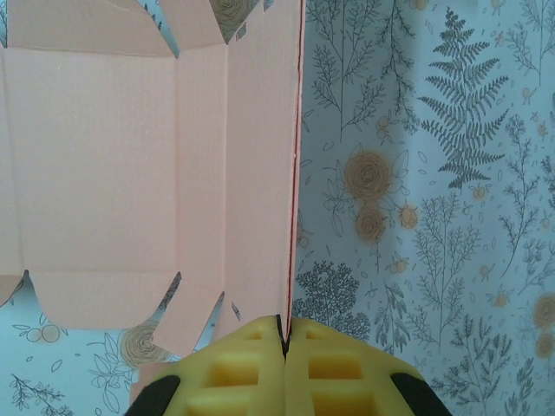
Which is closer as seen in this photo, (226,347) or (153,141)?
(226,347)

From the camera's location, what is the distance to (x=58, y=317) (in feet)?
0.738

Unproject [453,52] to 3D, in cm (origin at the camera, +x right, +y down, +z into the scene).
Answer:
(15.4, -13.8, 29.8)

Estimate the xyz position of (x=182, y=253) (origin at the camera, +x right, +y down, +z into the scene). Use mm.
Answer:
(-64, 30, 222)

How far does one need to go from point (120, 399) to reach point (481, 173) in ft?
1.206

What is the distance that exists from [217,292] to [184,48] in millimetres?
148

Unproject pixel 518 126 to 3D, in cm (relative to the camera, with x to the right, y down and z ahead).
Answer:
(23.3, -8.0, 32.7)

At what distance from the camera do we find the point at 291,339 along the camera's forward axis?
78 millimetres

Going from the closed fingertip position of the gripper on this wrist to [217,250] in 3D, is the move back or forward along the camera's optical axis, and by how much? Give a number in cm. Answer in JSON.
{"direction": "forward", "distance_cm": 11.6}

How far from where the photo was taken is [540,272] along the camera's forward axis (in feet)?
1.171

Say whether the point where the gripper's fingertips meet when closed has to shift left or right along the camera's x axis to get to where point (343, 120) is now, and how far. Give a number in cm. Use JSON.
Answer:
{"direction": "right", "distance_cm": 5.1}

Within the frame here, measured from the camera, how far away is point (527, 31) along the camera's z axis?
0.318 meters

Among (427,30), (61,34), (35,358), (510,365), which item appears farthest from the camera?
(510,365)

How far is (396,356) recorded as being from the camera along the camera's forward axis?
31.8cm

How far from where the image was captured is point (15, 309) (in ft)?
0.745

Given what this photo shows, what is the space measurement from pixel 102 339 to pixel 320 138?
0.224 metres

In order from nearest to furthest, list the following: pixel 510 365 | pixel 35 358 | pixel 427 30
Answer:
pixel 35 358, pixel 427 30, pixel 510 365

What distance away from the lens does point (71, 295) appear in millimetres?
221

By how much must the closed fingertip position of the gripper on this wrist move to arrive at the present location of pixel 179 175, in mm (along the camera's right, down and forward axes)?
(-65, -56, 119)

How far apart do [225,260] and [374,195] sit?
151 millimetres

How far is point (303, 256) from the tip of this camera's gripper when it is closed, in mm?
188

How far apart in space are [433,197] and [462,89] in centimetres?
10.1

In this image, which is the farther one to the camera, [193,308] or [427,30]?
[427,30]

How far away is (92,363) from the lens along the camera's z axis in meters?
0.245

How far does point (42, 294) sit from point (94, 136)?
11.1cm

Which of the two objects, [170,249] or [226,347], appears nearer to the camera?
[226,347]

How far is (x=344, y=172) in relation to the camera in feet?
0.927
